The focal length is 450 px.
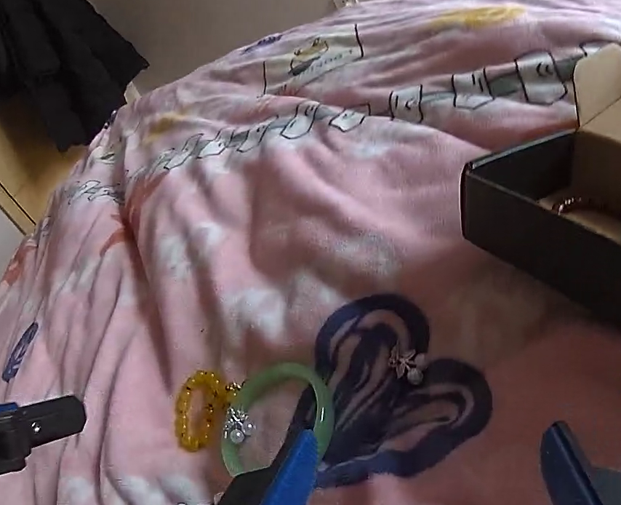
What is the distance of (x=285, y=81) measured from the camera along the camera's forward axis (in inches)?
24.99

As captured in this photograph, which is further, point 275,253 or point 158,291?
point 158,291

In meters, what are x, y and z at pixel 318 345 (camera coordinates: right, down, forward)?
(0.004, 0.051, 0.243)

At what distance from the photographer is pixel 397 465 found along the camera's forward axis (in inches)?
6.94

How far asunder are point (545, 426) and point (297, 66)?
1.989ft

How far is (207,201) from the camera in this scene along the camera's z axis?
0.423 m

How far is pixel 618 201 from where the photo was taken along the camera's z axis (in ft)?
0.698

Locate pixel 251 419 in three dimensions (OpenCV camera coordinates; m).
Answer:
(-0.036, 0.093, 0.241)

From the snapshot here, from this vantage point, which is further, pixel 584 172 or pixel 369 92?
pixel 369 92

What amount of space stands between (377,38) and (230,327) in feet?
1.417

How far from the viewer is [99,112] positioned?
1.687 meters

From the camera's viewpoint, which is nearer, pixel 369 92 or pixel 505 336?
pixel 505 336

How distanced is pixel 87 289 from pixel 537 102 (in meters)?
0.479

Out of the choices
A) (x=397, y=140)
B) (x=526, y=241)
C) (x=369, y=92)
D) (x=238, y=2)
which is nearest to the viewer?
(x=526, y=241)

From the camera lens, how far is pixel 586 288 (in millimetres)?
153

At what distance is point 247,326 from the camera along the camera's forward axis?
0.916 feet

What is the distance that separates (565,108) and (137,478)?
15.35 inches

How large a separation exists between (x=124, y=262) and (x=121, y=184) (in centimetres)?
31.4

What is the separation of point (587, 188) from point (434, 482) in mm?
193

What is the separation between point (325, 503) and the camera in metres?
0.179

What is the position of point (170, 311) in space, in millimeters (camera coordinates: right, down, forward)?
(-110, 42, 333)

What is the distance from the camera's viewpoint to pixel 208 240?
1.193 ft

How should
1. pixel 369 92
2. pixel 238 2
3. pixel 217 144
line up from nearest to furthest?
pixel 369 92
pixel 217 144
pixel 238 2
